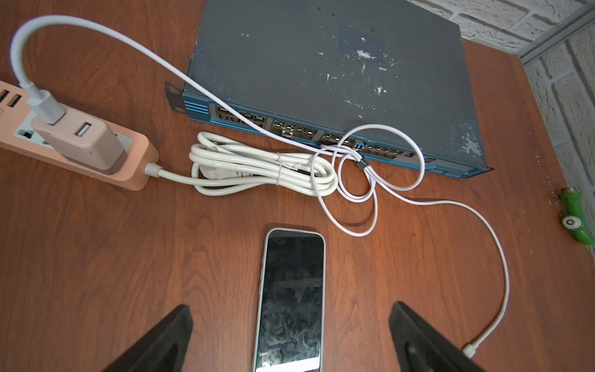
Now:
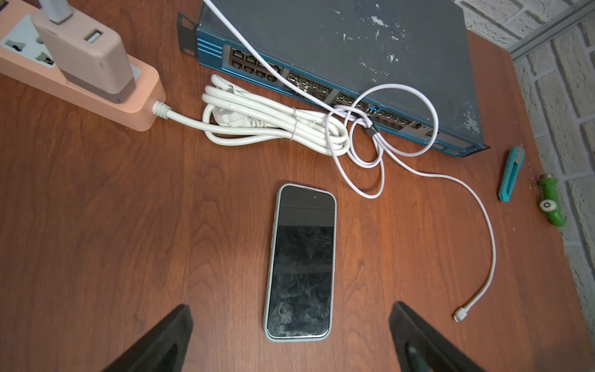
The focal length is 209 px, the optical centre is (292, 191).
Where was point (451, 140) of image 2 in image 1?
[450, 165]
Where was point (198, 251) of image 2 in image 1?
[189, 302]
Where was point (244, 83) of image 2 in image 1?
[233, 131]
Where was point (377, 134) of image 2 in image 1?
[368, 167]
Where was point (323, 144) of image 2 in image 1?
[309, 186]
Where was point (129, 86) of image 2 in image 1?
[120, 158]
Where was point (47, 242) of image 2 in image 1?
[54, 302]
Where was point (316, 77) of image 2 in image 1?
[300, 123]
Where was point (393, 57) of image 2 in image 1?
[381, 88]
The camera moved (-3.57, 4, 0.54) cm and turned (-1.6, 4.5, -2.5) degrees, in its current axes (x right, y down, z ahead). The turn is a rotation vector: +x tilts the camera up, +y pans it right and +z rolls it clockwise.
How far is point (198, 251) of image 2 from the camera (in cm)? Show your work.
Same point in image 1: (189, 302)
Lens distortion: small, but non-square pixels can throw off triangulation
Depth by eye ≈ 20.0 cm
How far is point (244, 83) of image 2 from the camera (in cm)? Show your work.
Same point in image 1: (233, 131)
Lens distortion: small, but non-square pixels can throw off triangulation
Depth by eye ≈ 25.5 cm
